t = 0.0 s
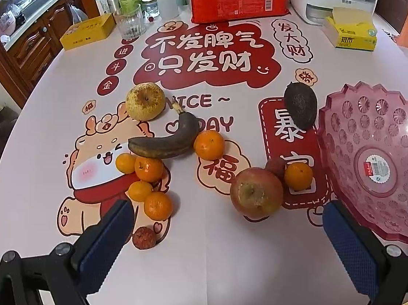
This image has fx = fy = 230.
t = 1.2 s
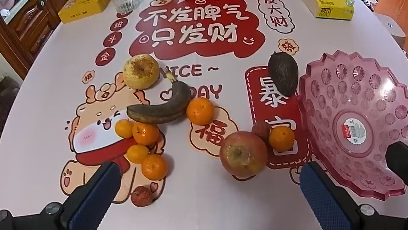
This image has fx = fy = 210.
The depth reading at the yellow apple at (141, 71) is 37 centimetres.
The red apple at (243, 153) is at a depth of 27 centimetres.
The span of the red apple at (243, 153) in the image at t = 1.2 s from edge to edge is 7 centimetres.
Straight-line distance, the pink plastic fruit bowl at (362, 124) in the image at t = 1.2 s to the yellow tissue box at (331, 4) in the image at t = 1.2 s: 35 centimetres.
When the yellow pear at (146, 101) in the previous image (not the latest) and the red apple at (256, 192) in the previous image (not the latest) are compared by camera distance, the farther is the yellow pear.
